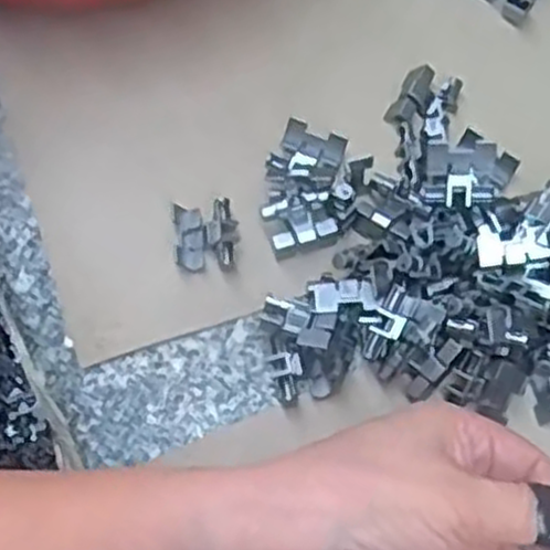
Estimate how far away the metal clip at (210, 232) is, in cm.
36.1
